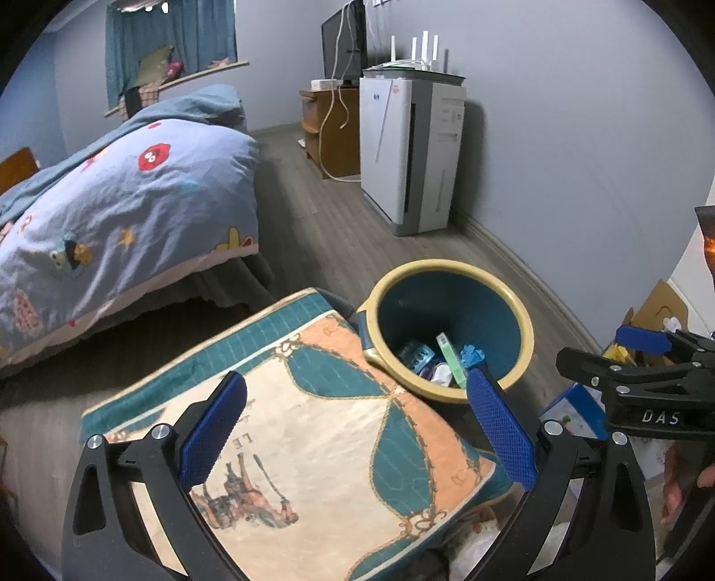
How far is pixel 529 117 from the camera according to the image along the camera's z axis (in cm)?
53.4

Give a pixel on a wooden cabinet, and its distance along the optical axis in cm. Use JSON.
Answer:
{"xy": [331, 130], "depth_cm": 118.7}

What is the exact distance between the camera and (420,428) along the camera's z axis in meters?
0.30

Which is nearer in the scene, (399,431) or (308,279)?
(399,431)

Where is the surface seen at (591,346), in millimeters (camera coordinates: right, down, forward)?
(647, 141, 546)

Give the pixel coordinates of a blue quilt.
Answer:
(112, 192)

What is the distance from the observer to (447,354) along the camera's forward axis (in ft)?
1.63

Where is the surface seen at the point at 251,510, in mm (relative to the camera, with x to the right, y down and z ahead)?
(-121, 245, 224)

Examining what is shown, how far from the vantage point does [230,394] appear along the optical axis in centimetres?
9.4

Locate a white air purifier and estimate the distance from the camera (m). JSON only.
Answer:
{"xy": [411, 152], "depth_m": 0.766}

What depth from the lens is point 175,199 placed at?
1.245 feet

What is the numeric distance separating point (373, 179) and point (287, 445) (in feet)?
3.24

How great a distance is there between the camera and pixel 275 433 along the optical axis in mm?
297

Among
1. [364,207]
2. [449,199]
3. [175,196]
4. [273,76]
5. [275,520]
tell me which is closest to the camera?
[275,520]

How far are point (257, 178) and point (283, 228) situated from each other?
66.7cm

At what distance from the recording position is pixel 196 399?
1.052ft

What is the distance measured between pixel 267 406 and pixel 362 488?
0.16m

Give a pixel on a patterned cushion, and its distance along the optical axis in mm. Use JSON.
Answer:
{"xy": [313, 425], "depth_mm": 306}

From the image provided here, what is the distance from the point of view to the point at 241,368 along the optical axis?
35.9cm

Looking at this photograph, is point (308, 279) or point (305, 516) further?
point (308, 279)

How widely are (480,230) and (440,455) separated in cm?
84.6
